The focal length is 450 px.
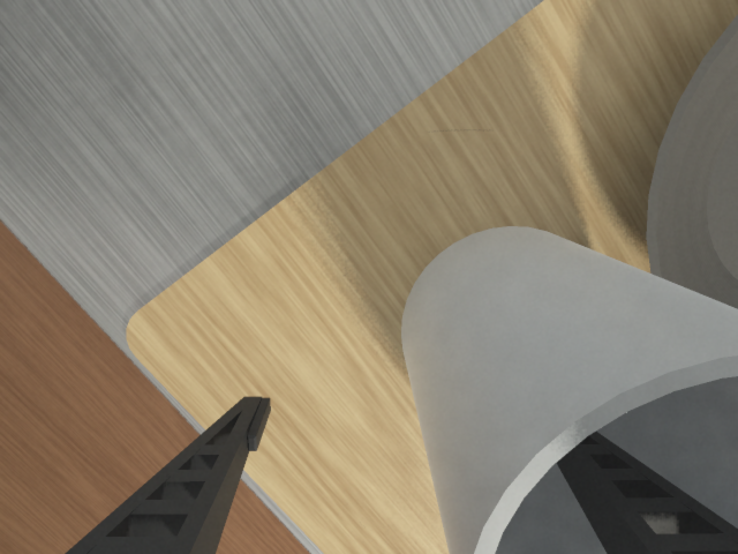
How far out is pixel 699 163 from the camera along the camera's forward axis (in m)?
0.145

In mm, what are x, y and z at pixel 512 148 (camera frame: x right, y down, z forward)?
(48, -43, 151)

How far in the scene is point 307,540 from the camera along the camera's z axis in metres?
0.194

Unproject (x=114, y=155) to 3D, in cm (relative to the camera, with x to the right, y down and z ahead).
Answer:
(-8.5, -4.1, 15.0)

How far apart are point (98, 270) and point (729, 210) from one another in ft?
0.726

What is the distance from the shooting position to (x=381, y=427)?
0.178 meters

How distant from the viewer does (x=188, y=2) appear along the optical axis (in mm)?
139

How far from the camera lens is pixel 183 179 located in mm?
153

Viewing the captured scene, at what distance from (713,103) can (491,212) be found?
0.232ft

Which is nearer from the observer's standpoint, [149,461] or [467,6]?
[467,6]

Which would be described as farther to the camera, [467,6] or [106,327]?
[106,327]

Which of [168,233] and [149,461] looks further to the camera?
[149,461]

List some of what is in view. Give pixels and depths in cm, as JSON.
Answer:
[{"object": "mug", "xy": [556, 374], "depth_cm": 6.9}]

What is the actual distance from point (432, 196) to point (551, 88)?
51 millimetres

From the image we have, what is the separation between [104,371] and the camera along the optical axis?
0.872m

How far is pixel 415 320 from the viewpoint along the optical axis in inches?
5.57

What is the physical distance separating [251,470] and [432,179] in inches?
5.29

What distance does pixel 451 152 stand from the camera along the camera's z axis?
0.151 metres
